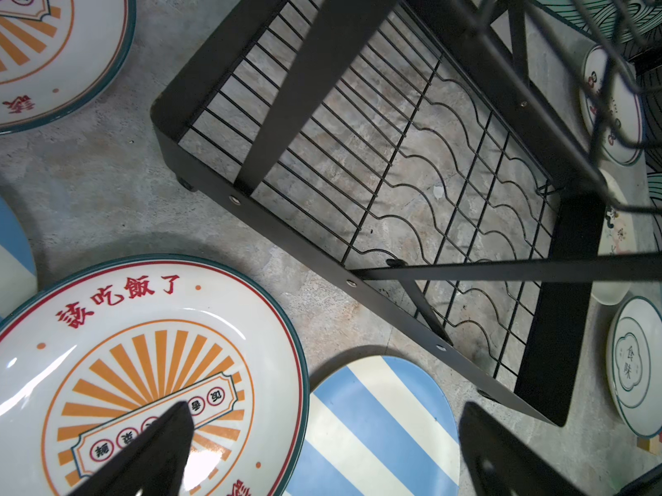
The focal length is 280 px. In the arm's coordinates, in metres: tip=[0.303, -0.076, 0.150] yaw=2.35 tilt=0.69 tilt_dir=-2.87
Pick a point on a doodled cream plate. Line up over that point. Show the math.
Doodled cream plate: pixel (153, 331)
Going straight down, the gripper lands at: (258, 346)
Gap right in the picture ≈ -0.072 m
Gap up in the picture ≈ 0.014 m
Picture right, in the arm's axes = (cos(yaw), sin(yaw)) = (cos(2.35), sin(2.35)) = (-0.703, 0.711)
Picture up, in the arm's axes = (-sin(yaw), cos(yaw)) = (-0.711, -0.703)
Move = gap right * picture right + gap up * picture up = -0.072 * (-0.703, 0.711) + 0.014 * (-0.711, -0.703) = (0.041, -0.061) m
Goal = tip + move = (0.303, -0.076) + (0.041, -0.061) = (0.344, -0.137) m
Length of the move = sqrt(0.041^2 + (-0.061)^2) = 0.073 m
Lined up already (within 0.02 m)? 0.073 >= 0.02, so no
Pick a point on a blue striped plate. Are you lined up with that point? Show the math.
Blue striped plate: pixel (382, 432)
Going straight down, the gripper lands at: (258, 346)
Gap right in the picture ≈ 0.119 m
Gap up in the picture ≈ -0.084 m
Picture right, in the arm's axes = (cos(yaw), sin(yaw)) = (cos(2.35), sin(2.35)) = (-0.703, 0.711)
Picture up, in the arm's axes = (-sin(yaw), cos(yaw)) = (-0.711, -0.703)
Move = gap right * picture right + gap up * picture up = 0.119 * (-0.703, 0.711) + (-0.084) * (-0.711, -0.703) = (-0.024, 0.144) m
Goal = tip + move = (0.303, -0.076) + (-0.024, 0.144) = (0.279, 0.068) m
Length of the move = sqrt((-0.024)^2 + 0.144^2) = 0.146 m
Lined up (within 0.02 m)? 0.146 >= 0.02, so no
